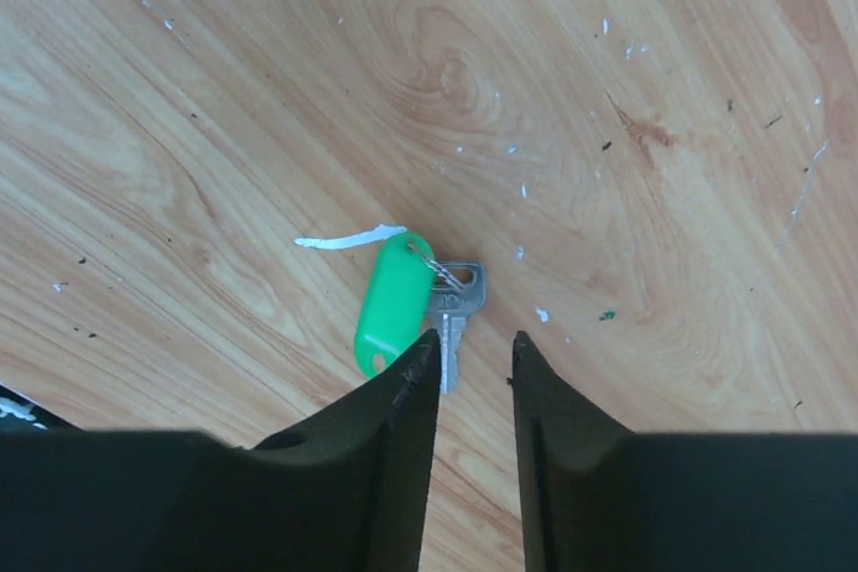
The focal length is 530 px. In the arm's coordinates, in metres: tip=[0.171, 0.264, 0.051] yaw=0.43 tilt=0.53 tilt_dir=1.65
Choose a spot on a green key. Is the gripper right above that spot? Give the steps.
Green key: pixel (401, 280)
Going straight down, the gripper lands at: (459, 295)
Offset right in the image ≈ -0.020 m
Offset up in the image ≈ 0.010 m
Image right, in the arm's axes = (cos(yaw), sin(yaw)) = (cos(0.43), sin(0.43)) = (0.909, 0.417)
Image up, in the arm's axes = (-sin(yaw), cos(yaw)) = (-0.417, 0.909)
Move = offset right × image right + offset up × image up = -0.020 × (0.909, 0.417) + 0.010 × (-0.417, 0.909) = (-0.022, 0.001) m
Goal = tip + move = (0.171, 0.264) + (-0.022, 0.001) = (0.149, 0.265) m
Distance to move = √((-0.022)² + 0.001²) = 0.022 m
Lined up (within 0.02 m)? 0.022 ≥ 0.02, so no
